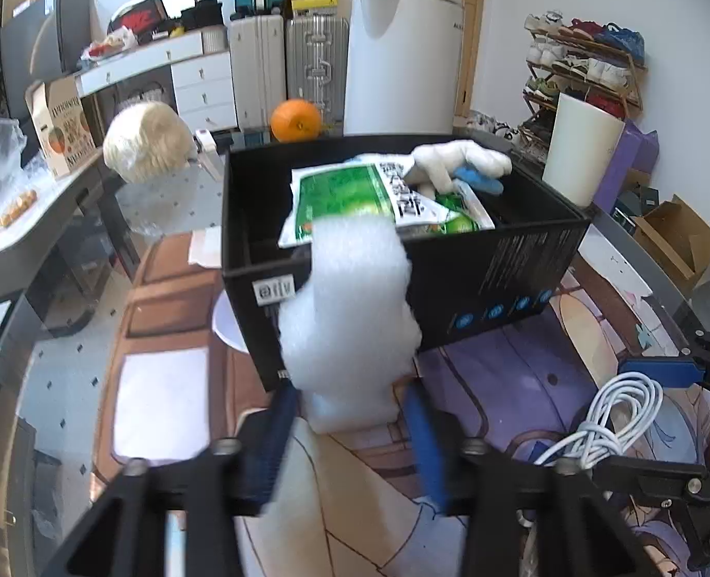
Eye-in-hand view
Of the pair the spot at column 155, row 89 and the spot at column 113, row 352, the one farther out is the spot at column 155, row 89.
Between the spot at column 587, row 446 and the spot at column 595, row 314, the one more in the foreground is the spot at column 587, row 446.
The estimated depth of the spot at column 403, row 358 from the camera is 9.1 cm.
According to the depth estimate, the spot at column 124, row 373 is 13.9 cm from the camera.
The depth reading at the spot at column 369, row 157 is 17.3 cm.
